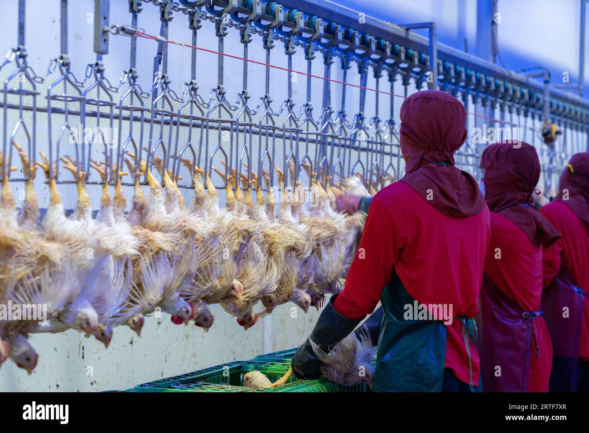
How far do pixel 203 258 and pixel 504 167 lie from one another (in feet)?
4.88

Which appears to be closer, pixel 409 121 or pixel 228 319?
pixel 409 121

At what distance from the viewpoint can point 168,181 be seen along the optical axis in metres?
2.53

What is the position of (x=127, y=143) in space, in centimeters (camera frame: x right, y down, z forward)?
(-56, -25, 234)

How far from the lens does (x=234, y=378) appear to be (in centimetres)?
311

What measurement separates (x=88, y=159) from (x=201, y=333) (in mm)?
2251

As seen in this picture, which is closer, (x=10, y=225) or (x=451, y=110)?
(x=10, y=225)

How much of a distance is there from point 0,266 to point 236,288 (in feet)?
3.26

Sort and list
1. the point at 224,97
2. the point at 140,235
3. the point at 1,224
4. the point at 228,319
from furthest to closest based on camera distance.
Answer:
the point at 228,319 > the point at 224,97 > the point at 140,235 > the point at 1,224

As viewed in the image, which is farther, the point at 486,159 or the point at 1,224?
the point at 486,159

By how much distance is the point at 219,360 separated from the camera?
4488 mm

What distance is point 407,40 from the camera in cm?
377

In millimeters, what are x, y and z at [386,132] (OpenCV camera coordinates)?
(742, -682, 5590)

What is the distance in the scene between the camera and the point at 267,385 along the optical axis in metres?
2.88

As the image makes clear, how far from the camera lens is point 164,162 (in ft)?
8.24

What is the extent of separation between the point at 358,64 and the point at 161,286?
1.79 meters

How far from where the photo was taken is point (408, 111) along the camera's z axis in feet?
7.90

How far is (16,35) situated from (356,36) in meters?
1.56

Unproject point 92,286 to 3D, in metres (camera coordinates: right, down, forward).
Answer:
(-0.61, 0.21, 2.09)

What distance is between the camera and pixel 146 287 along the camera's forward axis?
2.29 meters

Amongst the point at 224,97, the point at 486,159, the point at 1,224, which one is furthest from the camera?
the point at 486,159

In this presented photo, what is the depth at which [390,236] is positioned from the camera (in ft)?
7.49

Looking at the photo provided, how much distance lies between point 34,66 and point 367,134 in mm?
1611
